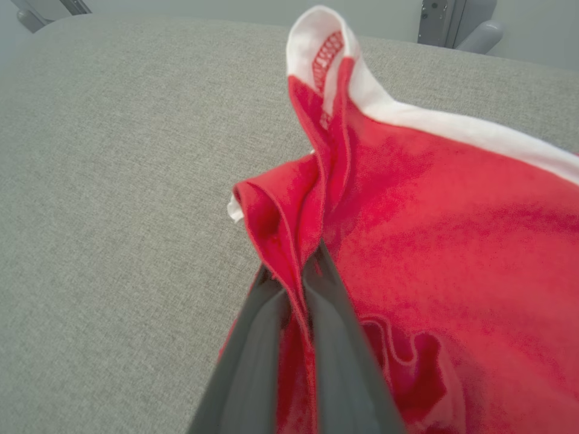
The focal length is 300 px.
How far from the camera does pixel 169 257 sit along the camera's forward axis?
0.596 feet

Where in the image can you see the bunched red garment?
(473, 241)

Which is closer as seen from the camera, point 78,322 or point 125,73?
point 78,322

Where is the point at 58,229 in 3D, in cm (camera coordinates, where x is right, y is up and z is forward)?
(-17.1, -0.9, 21.4)

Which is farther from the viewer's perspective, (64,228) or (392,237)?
(64,228)

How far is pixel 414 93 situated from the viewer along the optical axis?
183 millimetres

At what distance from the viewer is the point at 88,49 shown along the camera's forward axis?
29.9cm

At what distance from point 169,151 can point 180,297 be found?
0.349 feet

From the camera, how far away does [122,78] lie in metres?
0.264

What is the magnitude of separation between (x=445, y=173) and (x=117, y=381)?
0.205 meters

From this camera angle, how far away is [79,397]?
166 mm

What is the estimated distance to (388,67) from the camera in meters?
0.198

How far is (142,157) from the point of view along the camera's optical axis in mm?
219

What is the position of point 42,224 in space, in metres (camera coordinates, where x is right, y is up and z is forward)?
(-0.189, -0.006, 0.220)

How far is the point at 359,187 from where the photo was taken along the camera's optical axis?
145 millimetres

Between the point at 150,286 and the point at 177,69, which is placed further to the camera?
the point at 177,69

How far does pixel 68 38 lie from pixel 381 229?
0.406 m

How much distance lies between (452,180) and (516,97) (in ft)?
0.272
